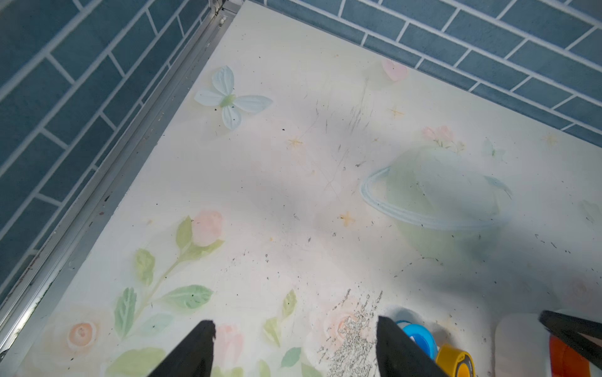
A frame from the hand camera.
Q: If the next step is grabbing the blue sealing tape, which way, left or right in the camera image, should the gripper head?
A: right
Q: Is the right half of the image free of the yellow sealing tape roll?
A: no
